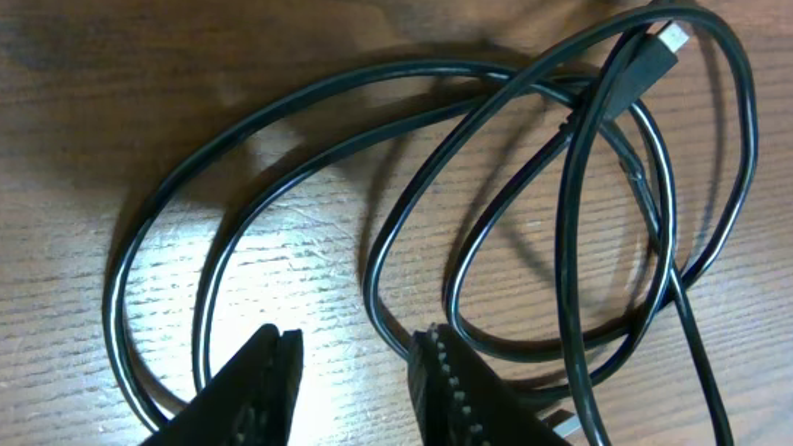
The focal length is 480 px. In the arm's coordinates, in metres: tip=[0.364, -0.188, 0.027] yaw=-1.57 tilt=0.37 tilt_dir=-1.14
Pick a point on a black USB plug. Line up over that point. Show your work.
Black USB plug: pixel (653, 61)
Where the gripper would land: (309, 270)
Error right in the picture ≈ 0.093 m
Error up in the picture ≈ 0.055 m
Picture right, in the arm's axes = (cos(yaw), sin(yaw)) = (cos(-1.57), sin(-1.57)) = (0.001, -1.000)
Picture up, in the arm's axes = (-sin(yaw), cos(yaw)) = (1.000, 0.001)
Move = error right · picture right + error up · picture up = 0.093 · (0.001, -1.000) + 0.055 · (1.000, 0.001) = (0.055, -0.093) m
Target = tip + move = (0.364, -0.188) + (0.055, -0.093) = (0.419, -0.281) m
Length of the move = √(0.055² + (-0.093)²) = 0.108 m
Lined up to begin with (within 0.02 m)? 0.108 ≥ 0.02, so no
